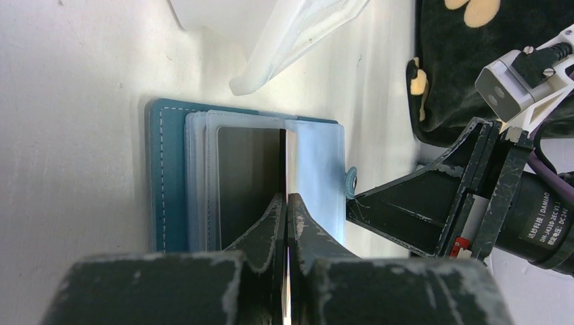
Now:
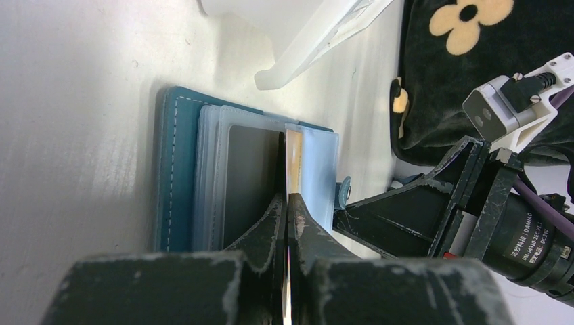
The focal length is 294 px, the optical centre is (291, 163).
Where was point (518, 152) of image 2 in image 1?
[530, 129]
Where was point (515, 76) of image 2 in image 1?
[526, 50]
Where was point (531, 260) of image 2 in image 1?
[550, 241]
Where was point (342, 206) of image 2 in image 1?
[351, 196]
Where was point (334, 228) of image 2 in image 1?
[346, 218]
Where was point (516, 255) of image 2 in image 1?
[533, 237]
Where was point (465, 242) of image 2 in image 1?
[477, 225]
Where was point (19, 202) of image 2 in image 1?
[28, 213]
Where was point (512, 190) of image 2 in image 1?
[528, 170]
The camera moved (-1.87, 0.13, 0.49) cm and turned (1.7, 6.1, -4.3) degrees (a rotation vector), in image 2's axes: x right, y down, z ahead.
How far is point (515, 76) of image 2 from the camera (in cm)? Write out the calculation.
In image 1: (526, 50)
Lens distortion: small
With the camera's turn undone = (526, 50) rotated by (-1.7, -6.1, 4.3) degrees = (483, 83)
Shift in x = 483 - 515 = -32 px
Pixels from centre = 483 - 291 = 192 px
Depth = (focal length × move right - pixels from centre × move ahead) / shift = (294 × (-1.87) - 192 × 0.49) / (-32) = (-549.78 - 94.08) / (-32) = -643.86 / (-32) = 20.1 cm
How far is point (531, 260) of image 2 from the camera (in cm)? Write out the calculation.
In image 1: (550, 241)
Lens distortion: small
With the camera's turn undone = (550, 241) rotated by (-1.7, -6.1, 4.3) degrees = (495, 261)
Shift in x = 495 - 531 = -36 px
Pixels from centre = 495 - 291 = 204 px
Depth = (focal length × move right - pixels from centre × move ahead) / shift = (294 × (-1.87) - 204 × 0.49) / (-36) = (-549.78 - 99.96) / (-36) = -649.74 / (-36) = 18.0 cm
